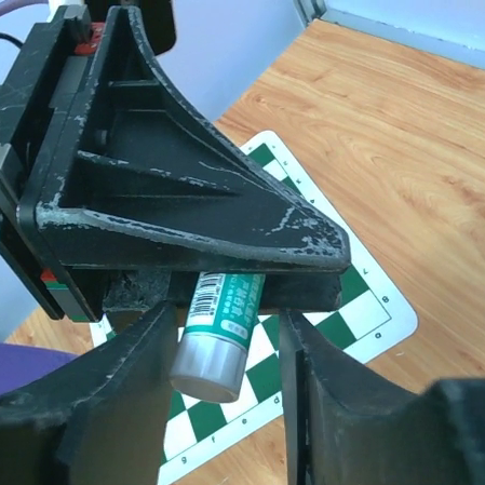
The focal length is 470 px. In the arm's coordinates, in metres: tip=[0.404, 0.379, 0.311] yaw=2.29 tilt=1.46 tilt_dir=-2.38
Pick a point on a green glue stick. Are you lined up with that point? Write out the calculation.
Green glue stick: at (210, 362)
Going straight down, the gripper lands at: (226, 312)
Gap right in the image: about 0.007 m (as if seen from straight overhead; perspective puts the point's pixel left of the landing spot)
Gap up in the image: about -0.025 m
Image right, in the arm's axes = (cos(yaw), sin(yaw)) = (cos(2.29), sin(2.29)) = (-0.659, 0.752)
Image up, in the arm's axes = (-sin(yaw), cos(yaw)) = (-0.752, -0.659)
Move = gap right * image right + gap up * image up = 0.007 * (-0.659, 0.752) + (-0.025) * (-0.752, -0.659) = (0.014, 0.022) m
Target = tip + move = (0.404, 0.379) + (0.014, 0.022) = (0.418, 0.401) m
Length of the move = sqrt(0.014^2 + 0.022^2) = 0.026 m
Lined up (within 0.02 m)? 0.026 >= 0.02, so no
